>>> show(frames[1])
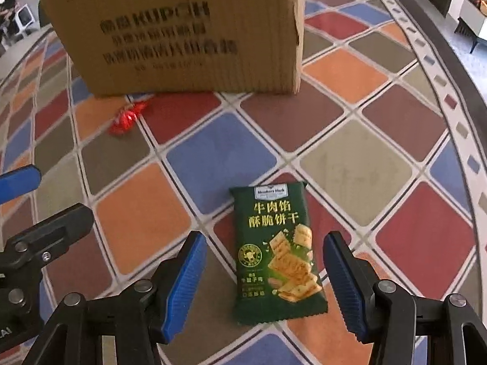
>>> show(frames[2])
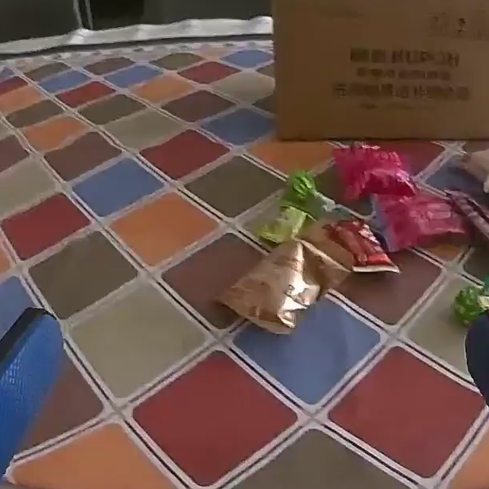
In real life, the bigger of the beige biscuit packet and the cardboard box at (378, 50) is the cardboard box.
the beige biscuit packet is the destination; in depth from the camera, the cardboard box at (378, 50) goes closer
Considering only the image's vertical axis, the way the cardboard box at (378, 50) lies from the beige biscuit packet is up.
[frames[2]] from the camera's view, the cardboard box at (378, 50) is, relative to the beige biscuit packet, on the right.
